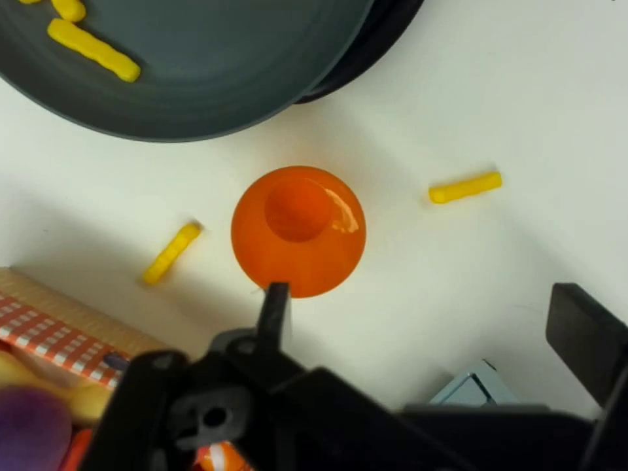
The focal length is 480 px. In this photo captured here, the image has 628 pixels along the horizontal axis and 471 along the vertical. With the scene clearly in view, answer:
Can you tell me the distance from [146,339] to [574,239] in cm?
33.0

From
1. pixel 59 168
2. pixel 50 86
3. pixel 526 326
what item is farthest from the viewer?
pixel 526 326

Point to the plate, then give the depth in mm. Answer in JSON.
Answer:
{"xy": [212, 86], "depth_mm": 297}

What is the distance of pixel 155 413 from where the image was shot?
9.3 centimetres

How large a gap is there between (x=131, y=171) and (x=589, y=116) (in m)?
0.328

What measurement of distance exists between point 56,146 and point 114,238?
0.237 feet

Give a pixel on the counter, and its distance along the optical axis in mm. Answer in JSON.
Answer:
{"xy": [408, 281], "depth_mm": 367}

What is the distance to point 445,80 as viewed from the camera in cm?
33.2

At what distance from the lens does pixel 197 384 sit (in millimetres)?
111

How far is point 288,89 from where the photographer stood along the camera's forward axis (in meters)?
0.280

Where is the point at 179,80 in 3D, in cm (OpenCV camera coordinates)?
(-8.2, -9.5, 29.6)

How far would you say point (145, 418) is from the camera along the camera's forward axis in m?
0.092

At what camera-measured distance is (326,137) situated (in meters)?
0.338

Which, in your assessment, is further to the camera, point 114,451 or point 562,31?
point 562,31

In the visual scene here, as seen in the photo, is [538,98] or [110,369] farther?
[538,98]

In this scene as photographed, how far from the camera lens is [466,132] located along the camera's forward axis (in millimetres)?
341

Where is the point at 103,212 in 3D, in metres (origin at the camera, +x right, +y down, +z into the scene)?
(-0.148, -0.016, 0.343)

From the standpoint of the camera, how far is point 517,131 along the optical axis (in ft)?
1.123

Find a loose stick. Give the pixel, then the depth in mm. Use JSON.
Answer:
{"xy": [171, 254], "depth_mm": 342}

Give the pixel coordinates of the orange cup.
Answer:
(298, 242)
